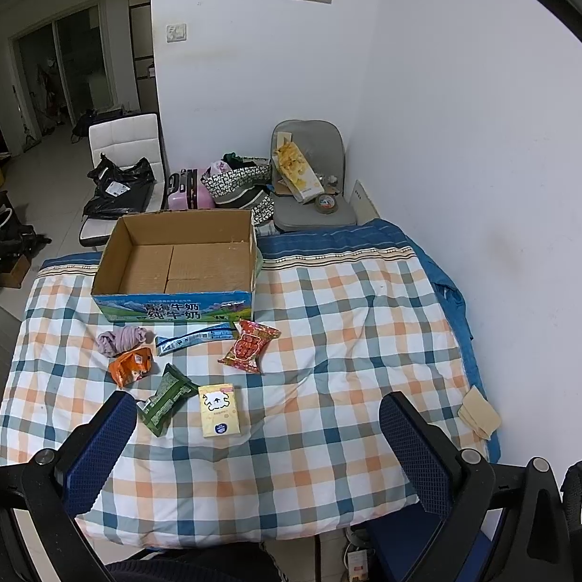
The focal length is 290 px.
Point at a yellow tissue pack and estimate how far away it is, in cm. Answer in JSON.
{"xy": [219, 412], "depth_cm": 47.6}
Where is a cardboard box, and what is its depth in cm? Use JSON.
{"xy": [166, 264], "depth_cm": 70.4}
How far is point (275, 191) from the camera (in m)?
1.39
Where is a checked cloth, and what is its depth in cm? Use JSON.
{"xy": [350, 299], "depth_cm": 64.9}
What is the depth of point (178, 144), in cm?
132.2
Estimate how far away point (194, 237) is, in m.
0.73
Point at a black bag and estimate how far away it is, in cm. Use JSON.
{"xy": [122, 192], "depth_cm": 127.8}
